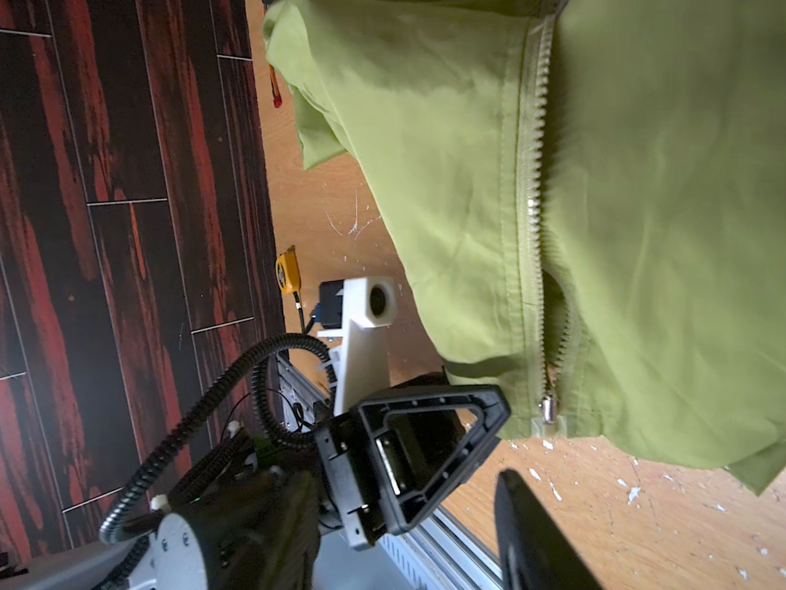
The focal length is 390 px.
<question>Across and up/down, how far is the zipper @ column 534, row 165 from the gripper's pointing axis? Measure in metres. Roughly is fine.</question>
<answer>Move 0.05 metres right and 0.05 metres up.</answer>
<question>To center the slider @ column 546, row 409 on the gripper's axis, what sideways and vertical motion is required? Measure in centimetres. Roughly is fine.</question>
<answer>You'd move 7 centimetres right and 6 centimetres down.</answer>
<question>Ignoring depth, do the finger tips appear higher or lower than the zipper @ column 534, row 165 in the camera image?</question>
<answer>The finger tips are lower in the camera image.</answer>
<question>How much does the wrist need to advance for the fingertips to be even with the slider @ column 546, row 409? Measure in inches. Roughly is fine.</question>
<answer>Approx. 3 inches.</answer>
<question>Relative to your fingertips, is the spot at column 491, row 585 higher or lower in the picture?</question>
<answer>In the picture, the spot at column 491, row 585 appears lower than the fingertips.</answer>
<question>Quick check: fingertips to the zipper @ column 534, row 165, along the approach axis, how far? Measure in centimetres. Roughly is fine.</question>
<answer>Still 9 centimetres.</answer>
